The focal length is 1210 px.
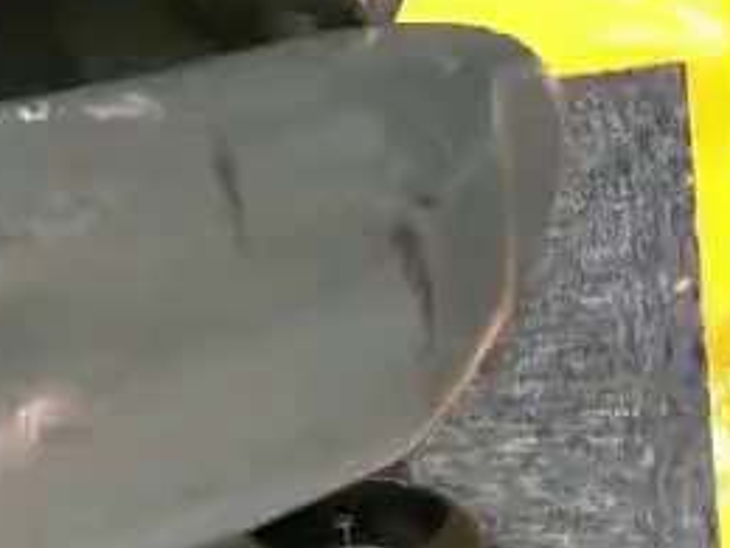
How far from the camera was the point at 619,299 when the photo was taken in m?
0.633

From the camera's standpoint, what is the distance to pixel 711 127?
2.006ft

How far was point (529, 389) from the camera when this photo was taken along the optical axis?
64.7 cm

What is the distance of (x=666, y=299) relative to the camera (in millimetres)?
632

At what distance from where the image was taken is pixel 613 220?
2.052 ft

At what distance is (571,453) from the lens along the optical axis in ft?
2.142

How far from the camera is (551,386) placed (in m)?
0.646

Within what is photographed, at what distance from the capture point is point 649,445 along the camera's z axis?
649mm
